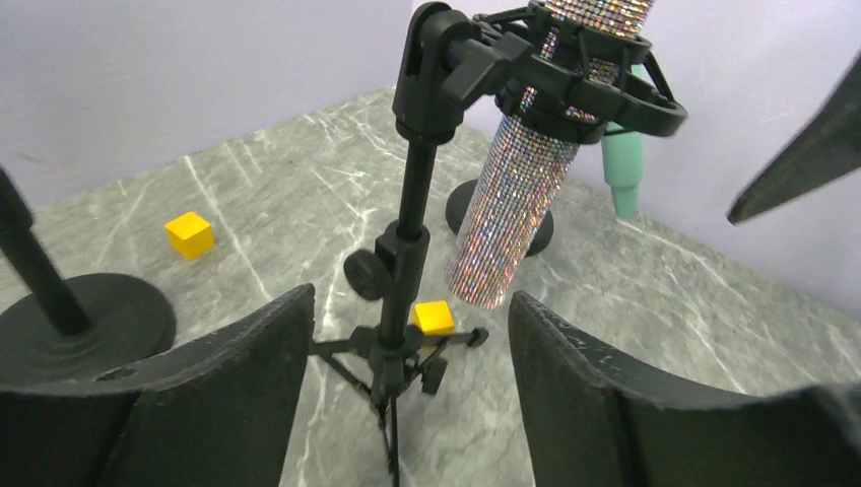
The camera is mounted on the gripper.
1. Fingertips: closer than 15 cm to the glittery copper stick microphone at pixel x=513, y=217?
yes
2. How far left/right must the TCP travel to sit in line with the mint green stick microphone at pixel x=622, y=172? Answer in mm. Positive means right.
169
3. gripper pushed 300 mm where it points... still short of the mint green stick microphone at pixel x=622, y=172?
no
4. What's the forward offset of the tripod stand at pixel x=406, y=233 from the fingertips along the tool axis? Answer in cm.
4
